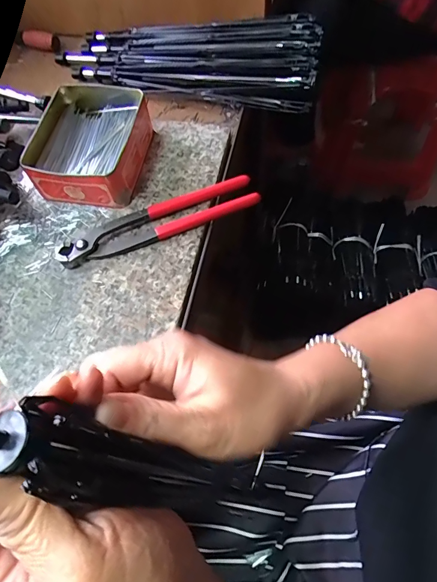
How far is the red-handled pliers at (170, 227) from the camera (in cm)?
38.2
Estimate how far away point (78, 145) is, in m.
0.378
